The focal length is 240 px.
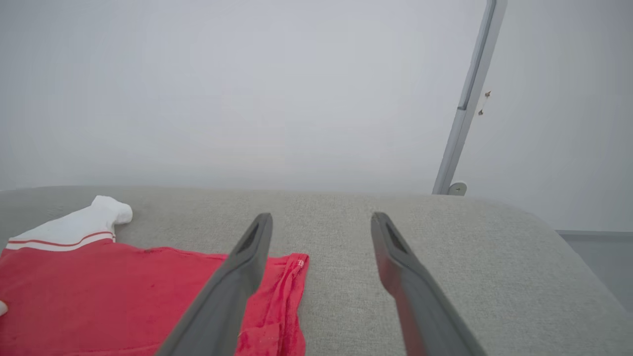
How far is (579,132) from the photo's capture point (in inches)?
21.34

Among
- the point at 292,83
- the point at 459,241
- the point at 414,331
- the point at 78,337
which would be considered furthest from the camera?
the point at 292,83

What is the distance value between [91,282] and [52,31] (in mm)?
475

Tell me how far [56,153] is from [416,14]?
2.802ft

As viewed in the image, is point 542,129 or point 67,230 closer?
point 67,230

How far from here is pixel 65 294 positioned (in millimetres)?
259

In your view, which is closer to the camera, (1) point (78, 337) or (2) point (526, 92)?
(1) point (78, 337)

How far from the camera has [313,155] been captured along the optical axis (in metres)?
0.56

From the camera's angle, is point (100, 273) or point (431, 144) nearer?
point (100, 273)

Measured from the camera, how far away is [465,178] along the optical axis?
0.62 m

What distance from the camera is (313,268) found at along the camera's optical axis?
284 millimetres

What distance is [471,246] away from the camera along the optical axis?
31.7cm

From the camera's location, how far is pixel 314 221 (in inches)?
14.01

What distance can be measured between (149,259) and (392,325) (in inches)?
11.36

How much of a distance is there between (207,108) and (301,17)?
258 millimetres

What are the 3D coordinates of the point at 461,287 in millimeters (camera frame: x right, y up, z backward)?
(162, -126, -264)

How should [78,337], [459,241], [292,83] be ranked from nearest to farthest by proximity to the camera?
[78,337] → [459,241] → [292,83]

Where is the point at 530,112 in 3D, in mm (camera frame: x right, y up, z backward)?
(475, 136, -521)

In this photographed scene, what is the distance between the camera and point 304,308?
24.4 centimetres

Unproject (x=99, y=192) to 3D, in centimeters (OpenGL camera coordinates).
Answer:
(-41.2, -3.4, -44.9)

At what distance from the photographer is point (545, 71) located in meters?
0.47

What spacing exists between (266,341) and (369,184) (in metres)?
0.45

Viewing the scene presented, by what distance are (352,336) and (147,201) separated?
389 millimetres
